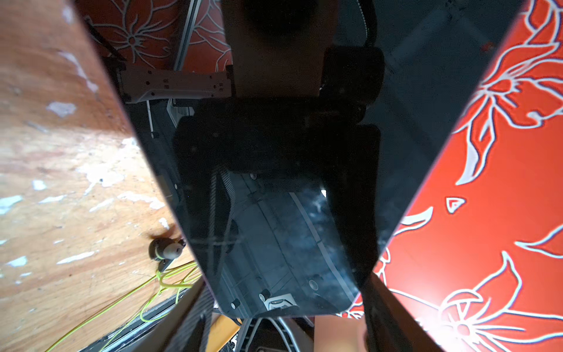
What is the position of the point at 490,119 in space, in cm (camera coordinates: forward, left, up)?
(44.5, -46.5, 10.7)

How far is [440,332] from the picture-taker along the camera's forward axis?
49.9 centimetres

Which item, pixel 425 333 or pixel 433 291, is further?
pixel 433 291

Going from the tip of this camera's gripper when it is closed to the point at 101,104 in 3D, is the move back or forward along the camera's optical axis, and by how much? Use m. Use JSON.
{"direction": "back", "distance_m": 0.019}

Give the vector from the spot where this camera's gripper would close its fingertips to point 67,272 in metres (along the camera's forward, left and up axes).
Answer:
(0.020, 0.128, -0.006)

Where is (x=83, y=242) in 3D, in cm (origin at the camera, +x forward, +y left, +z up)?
(11.0, 11.3, -3.8)

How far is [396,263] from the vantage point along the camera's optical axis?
1.772ft

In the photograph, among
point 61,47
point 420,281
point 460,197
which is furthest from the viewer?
point 420,281

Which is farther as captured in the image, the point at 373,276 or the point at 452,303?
the point at 452,303

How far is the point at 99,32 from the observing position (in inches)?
2.54

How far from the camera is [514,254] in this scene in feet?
1.418

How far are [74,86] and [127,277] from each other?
0.153 metres

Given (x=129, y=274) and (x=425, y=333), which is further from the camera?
(x=129, y=274)

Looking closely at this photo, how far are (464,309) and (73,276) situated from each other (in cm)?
71.1

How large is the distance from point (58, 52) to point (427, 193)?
2.051 feet

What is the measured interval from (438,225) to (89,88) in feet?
2.097

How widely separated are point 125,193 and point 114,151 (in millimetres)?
29

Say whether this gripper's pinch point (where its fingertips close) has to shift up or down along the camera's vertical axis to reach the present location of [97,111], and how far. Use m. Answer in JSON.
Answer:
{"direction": "up", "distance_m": 0.072}

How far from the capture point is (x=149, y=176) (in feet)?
0.373

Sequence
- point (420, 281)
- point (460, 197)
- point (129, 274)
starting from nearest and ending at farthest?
point (129, 274)
point (460, 197)
point (420, 281)

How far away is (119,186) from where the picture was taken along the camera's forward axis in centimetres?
10.4

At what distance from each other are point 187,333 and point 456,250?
62.0cm

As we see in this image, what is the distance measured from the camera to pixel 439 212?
1.614ft

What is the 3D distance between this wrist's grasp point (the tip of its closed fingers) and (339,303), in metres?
0.028

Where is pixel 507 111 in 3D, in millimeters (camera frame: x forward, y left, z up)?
(432, -489, 121)

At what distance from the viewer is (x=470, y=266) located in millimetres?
467

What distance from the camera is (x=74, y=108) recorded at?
71mm
